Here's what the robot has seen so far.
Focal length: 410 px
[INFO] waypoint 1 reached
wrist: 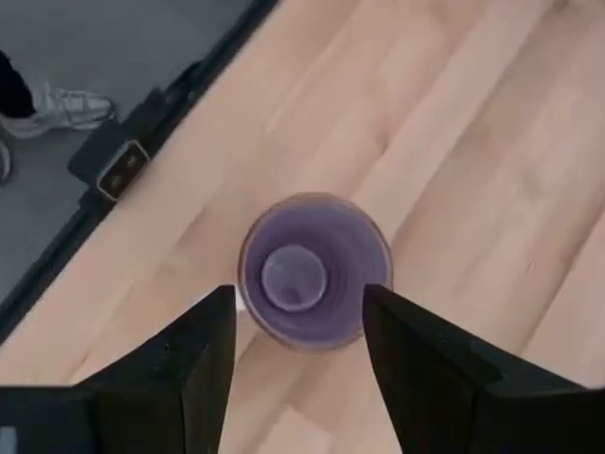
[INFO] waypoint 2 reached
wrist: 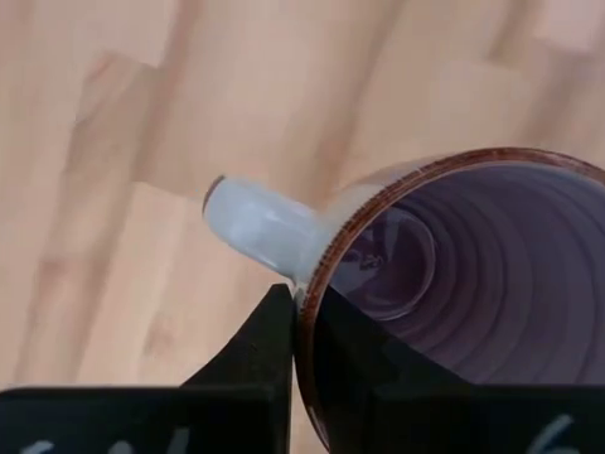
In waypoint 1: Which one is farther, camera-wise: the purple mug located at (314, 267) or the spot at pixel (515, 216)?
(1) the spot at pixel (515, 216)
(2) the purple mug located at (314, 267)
(1) the spot at pixel (515, 216)

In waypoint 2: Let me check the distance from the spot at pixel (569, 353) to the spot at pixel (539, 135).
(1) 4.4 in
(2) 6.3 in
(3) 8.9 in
(3) 8.9 in

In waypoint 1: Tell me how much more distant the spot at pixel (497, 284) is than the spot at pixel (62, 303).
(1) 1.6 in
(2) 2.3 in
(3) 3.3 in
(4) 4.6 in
(2) 2.3 in

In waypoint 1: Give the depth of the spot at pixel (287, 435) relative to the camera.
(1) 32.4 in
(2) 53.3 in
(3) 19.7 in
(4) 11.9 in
(4) 11.9 in

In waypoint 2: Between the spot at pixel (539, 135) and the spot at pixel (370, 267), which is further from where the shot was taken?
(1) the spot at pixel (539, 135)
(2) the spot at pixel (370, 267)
(1) the spot at pixel (539, 135)

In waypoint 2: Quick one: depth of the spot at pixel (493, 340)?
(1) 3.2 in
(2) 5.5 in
(2) 5.5 in

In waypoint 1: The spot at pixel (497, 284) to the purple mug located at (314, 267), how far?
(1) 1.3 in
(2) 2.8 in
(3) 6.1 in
(3) 6.1 in

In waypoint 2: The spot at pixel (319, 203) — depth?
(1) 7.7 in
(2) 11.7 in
(2) 11.7 in

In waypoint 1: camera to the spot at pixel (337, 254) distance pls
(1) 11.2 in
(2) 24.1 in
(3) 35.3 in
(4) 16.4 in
(1) 11.2 in

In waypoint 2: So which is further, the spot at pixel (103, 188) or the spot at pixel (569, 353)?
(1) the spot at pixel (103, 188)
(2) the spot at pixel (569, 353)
(1) the spot at pixel (103, 188)

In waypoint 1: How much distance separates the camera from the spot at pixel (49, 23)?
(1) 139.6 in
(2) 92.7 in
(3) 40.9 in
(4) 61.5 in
(3) 40.9 in

